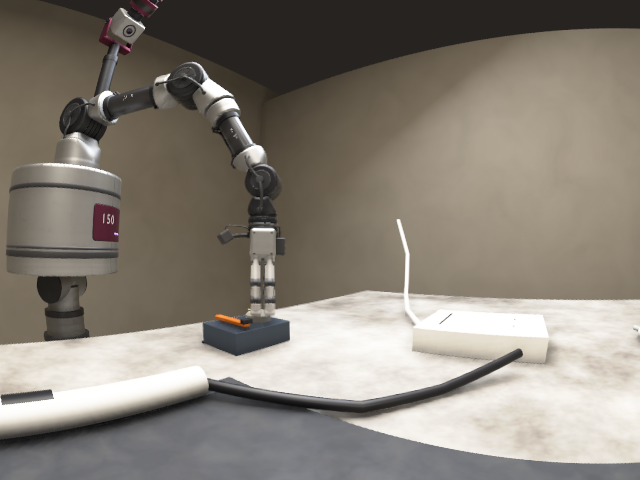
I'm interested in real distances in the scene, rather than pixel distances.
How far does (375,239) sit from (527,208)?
41.28 inches

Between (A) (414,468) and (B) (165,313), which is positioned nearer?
(A) (414,468)

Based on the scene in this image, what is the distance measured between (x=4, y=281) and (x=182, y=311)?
53.54 inches

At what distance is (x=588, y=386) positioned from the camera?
307 mm

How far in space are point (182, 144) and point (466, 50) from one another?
2233 mm

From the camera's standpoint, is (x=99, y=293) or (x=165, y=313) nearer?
(x=99, y=293)

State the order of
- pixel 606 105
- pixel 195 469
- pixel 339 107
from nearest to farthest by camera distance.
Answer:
1. pixel 195 469
2. pixel 606 105
3. pixel 339 107

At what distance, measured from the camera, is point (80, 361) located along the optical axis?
40.4 centimetres

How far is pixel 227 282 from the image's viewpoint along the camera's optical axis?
2.638 m

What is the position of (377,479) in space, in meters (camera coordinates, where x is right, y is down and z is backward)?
(0.048, 0.199, -0.210)

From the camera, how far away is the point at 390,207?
2141 mm

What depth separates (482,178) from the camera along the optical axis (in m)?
1.768

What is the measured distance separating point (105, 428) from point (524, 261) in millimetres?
1977

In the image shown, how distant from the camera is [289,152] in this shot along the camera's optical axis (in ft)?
8.888

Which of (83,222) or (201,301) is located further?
(201,301)

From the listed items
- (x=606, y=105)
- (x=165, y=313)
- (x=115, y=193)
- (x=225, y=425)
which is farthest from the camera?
(x=165, y=313)

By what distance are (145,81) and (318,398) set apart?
2492 millimetres

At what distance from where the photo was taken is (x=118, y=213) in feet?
2.448

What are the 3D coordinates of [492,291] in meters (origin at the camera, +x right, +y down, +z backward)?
(1.043, 0.311, -1.714)

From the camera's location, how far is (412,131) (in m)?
2.049

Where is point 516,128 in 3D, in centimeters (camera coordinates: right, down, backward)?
(121.6, -69.0, -162.6)

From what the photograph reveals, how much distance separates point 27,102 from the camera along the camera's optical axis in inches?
49.13

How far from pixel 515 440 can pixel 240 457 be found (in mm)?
274
